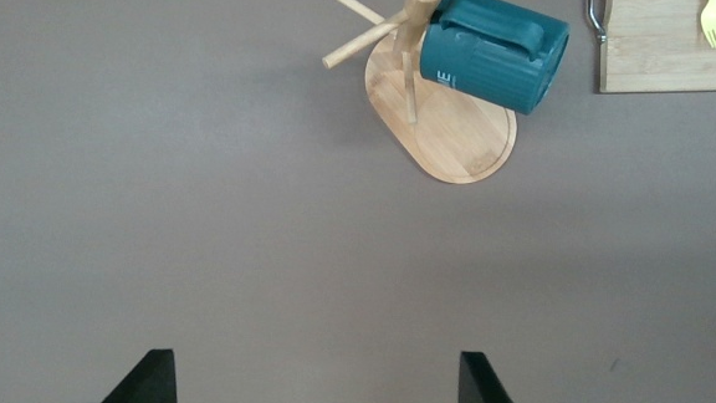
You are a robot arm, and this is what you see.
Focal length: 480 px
Give the horizontal offset in the image from the fingertips to the smooth teal cylindrical cup. In metres, please. Roughly is fine.
Right: 0.12 m
The smooth teal cylindrical cup: how far in front of the fingers, along the direction the hand points? In metres, please. Roughly is fine.
0.21 m
